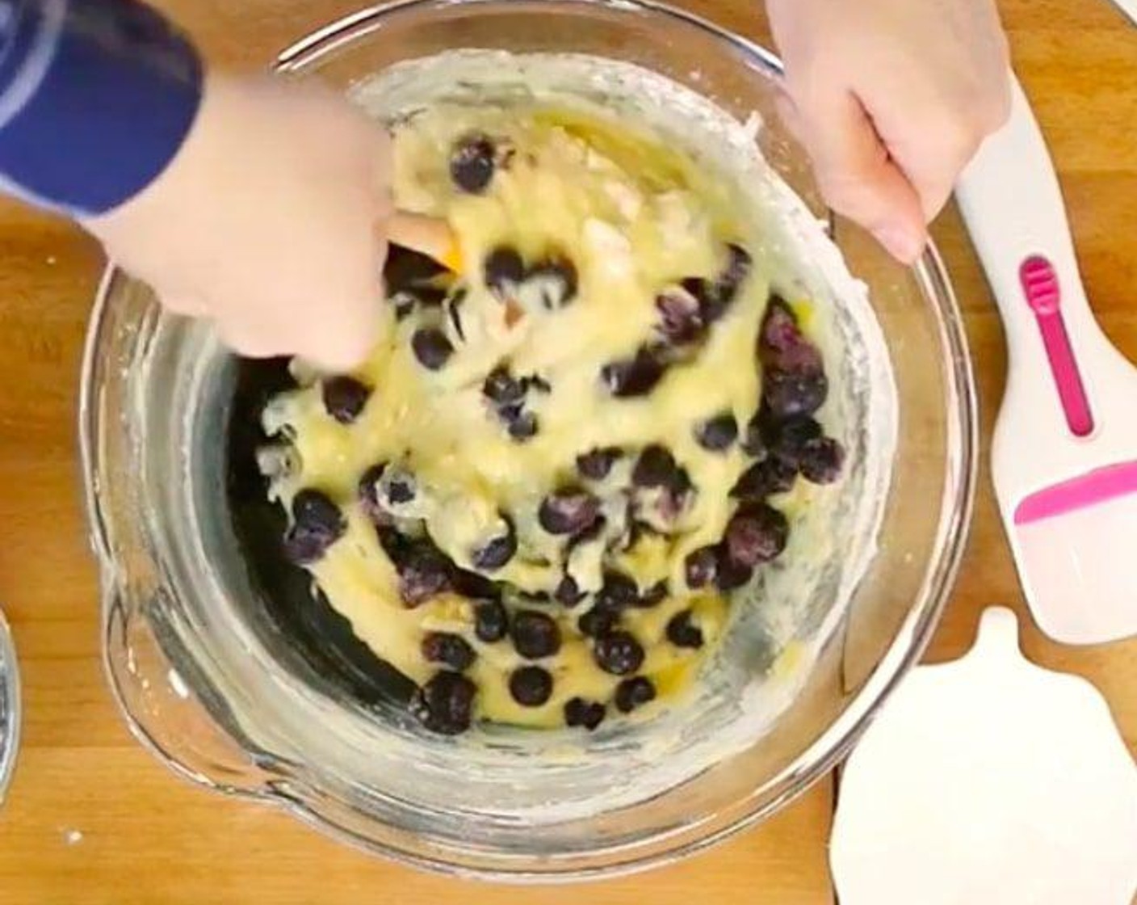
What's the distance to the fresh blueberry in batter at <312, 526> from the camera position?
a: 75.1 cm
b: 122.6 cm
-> a
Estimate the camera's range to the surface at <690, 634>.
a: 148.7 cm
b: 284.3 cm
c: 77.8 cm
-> c
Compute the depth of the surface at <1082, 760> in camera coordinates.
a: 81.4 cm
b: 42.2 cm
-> a
